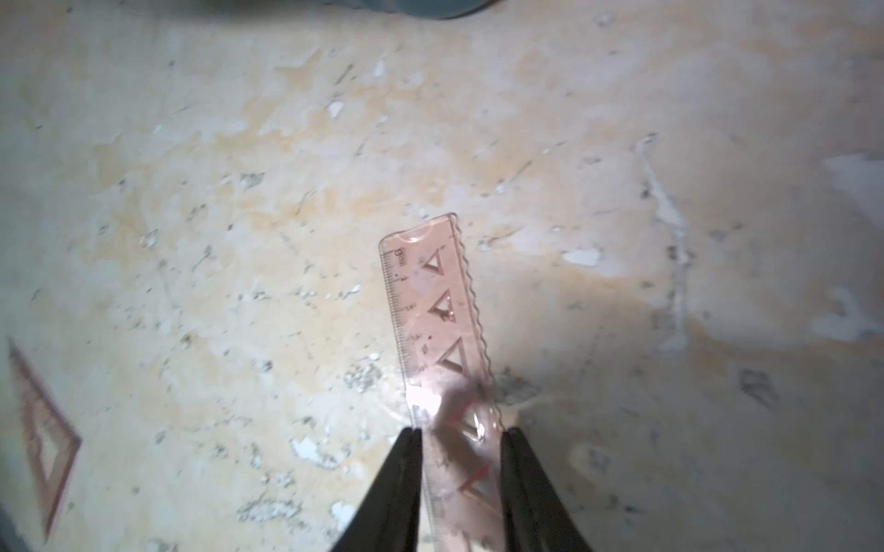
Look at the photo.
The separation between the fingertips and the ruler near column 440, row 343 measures 3 centimeters.
